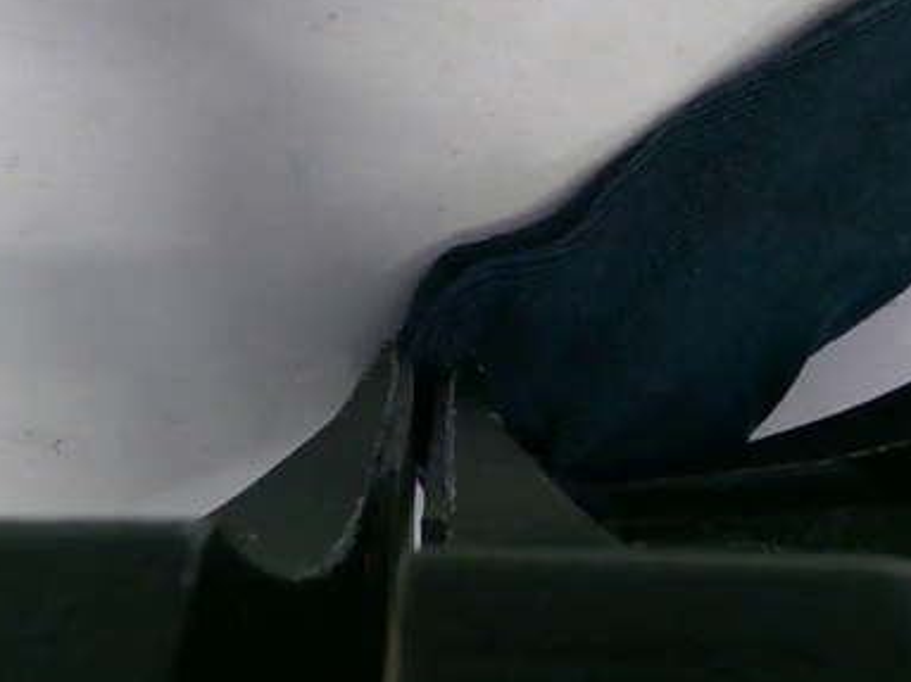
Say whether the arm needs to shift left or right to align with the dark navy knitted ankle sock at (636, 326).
I'm going with right.
